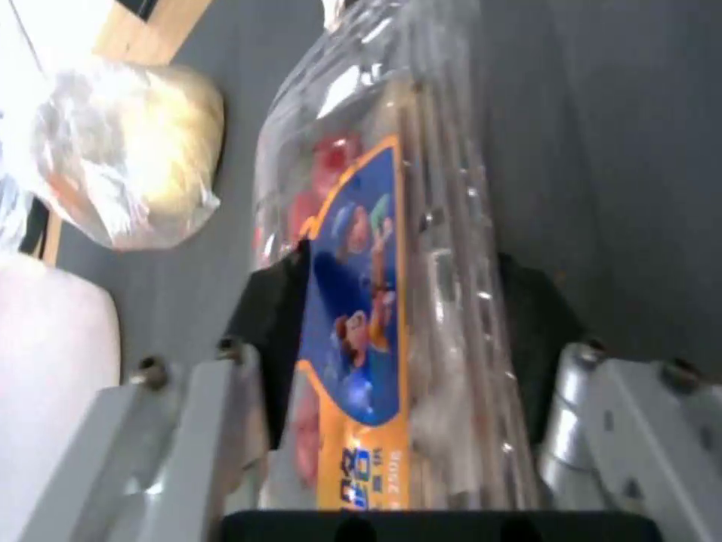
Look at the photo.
Of the two, point 696,52 and point 183,223, which is closest to the camera?
point 696,52
For my depth test, please say which of point 655,184 and point 117,224 is the farther object.
point 117,224
Estimate how far point 183,223 lies from point 50,154 in the physical scene. I need it in cm.
about 7.6 cm
Of point 96,326 and point 50,154, which sits deeper in the scene?
point 96,326
